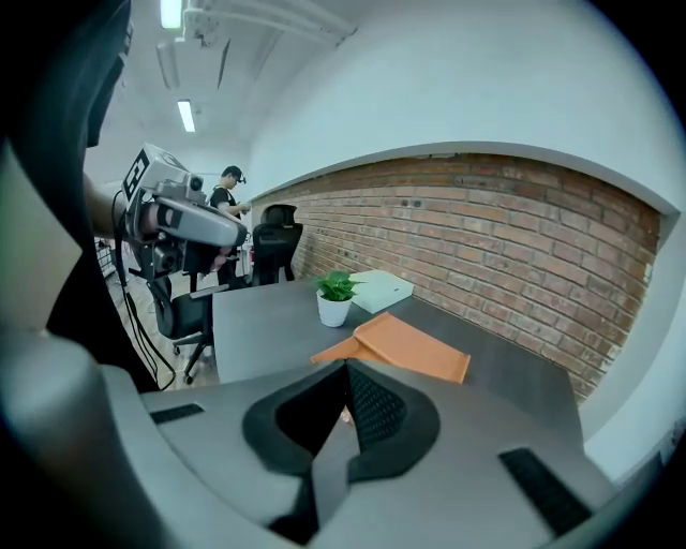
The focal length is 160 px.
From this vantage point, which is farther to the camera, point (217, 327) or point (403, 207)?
point (403, 207)

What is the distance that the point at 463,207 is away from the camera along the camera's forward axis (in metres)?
0.552

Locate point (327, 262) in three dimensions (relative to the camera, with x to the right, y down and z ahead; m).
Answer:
(-0.137, -0.130, 1.362)

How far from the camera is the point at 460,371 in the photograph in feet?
0.864

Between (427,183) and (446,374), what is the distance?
0.769 meters

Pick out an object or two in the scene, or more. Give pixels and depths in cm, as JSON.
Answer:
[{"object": "box", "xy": [413, 346], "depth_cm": 34.1}]

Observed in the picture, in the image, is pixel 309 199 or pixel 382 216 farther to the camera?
pixel 309 199

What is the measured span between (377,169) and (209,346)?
188.5cm

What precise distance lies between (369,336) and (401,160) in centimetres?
87.3

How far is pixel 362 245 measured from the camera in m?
1.026

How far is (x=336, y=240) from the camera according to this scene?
1.240 metres

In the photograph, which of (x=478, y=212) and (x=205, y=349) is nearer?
(x=478, y=212)

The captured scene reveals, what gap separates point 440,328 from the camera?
21.18 inches

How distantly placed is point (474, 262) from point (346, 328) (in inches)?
22.57

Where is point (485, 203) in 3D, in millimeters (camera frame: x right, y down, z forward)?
(557, -293, 483)

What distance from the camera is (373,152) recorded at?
69.4 centimetres

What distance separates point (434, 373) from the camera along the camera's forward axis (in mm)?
270

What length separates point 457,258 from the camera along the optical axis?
607 mm
